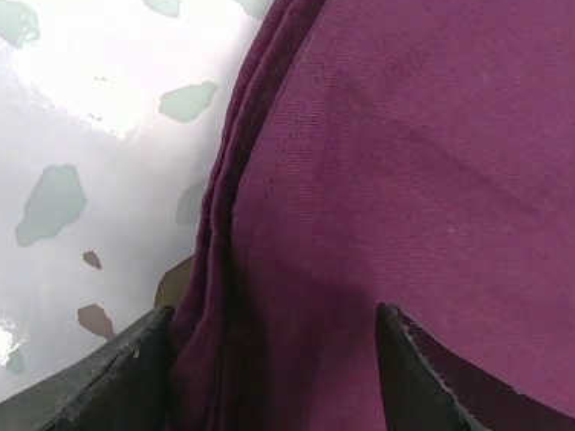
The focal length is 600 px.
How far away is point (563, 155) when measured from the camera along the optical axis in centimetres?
16.4

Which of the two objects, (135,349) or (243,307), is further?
(243,307)

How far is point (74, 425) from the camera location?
81mm

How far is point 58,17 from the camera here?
0.464 feet

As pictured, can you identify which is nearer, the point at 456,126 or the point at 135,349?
the point at 135,349

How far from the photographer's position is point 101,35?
14.4cm

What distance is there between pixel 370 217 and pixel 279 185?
0.087ft

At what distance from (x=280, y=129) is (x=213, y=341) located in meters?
0.053

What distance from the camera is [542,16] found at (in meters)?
0.161

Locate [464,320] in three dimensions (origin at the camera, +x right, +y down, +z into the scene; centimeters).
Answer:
(4.8, 2.9, 16.2)

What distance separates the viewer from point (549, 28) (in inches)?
6.36

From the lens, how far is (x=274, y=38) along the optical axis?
145 millimetres

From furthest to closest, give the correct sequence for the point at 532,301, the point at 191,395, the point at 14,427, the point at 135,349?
the point at 532,301
the point at 191,395
the point at 135,349
the point at 14,427

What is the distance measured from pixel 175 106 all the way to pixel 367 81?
0.158ft

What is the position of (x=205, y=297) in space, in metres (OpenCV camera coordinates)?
(-0.019, 0.019, 0.142)

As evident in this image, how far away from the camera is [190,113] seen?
5.89 inches

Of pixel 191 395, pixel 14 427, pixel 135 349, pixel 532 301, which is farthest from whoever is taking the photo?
pixel 532 301

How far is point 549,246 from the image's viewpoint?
0.541ft

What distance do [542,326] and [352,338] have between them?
0.188 feet

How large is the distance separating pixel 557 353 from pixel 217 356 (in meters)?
0.098

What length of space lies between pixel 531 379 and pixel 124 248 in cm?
11.9

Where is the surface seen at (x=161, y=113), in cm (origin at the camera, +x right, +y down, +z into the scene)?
(-3.1, -2.5, 14.8)
